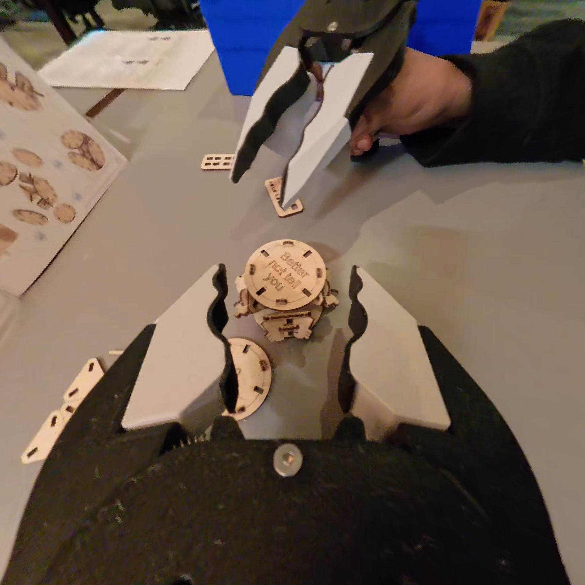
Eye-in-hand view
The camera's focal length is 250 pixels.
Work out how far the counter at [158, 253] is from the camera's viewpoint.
~21.9 cm
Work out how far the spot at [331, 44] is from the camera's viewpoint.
~16.6 cm
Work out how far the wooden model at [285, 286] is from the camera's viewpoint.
~15.5 cm
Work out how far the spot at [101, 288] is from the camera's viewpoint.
~20.5 cm
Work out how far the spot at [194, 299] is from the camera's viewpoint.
~10.3 cm
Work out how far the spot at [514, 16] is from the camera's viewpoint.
~210.7 cm
